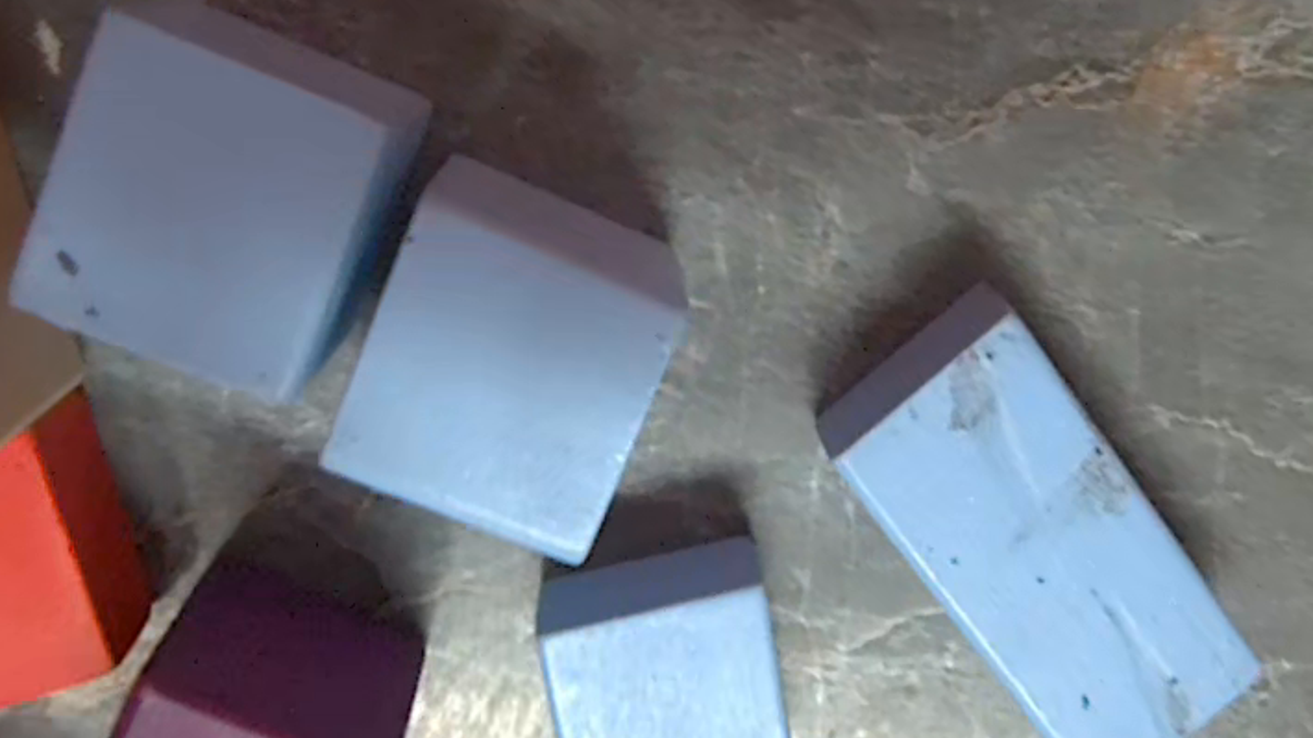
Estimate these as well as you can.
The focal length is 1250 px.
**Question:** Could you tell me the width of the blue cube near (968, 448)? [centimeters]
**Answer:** Around 2.8 cm.

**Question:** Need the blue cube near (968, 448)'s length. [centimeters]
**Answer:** Around 6.2 cm.

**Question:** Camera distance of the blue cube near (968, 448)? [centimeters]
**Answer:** Around 15.5 cm.

